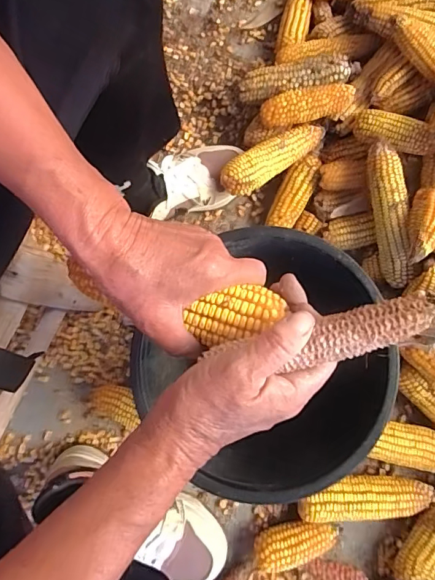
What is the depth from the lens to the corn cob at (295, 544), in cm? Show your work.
Edges: (253, 556), (338, 533)
True size across the line of sight ≈ 11.2 cm
Apparent size = √((338 - 253)² + (556 - 533)²) = 88 px
Focal length ≈ 420 px
Depth = focal length × true size / apparent size = 420 × 11.2 / 88 = 53.5 cm
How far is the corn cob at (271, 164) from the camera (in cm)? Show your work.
Edges: (225, 189), (318, 125)
True size across the line of sight ≈ 15.6 cm
Apparent size = √((318 - 225)² + (189 - 125)²) = 113 px
Depth = focal length × true size / apparent size = 420 × 15.6 / 113 = 58.0 cm
